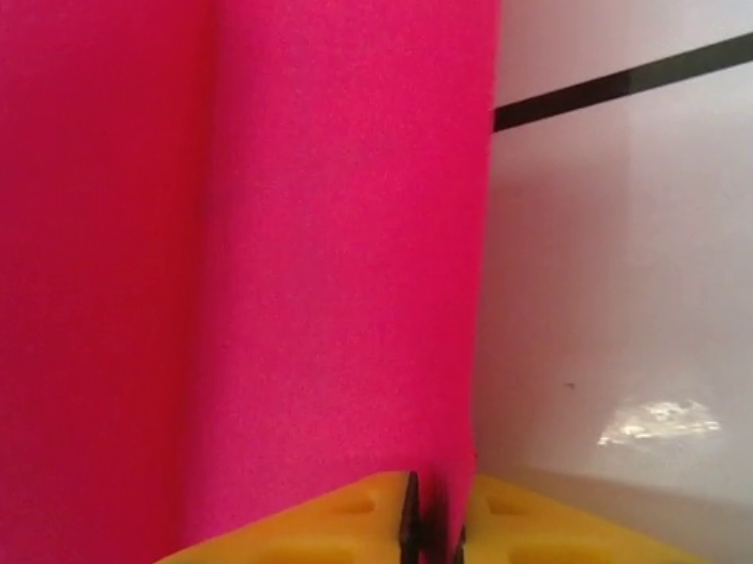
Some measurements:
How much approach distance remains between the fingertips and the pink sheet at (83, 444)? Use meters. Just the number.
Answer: 0.019
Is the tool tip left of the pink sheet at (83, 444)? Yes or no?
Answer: No.
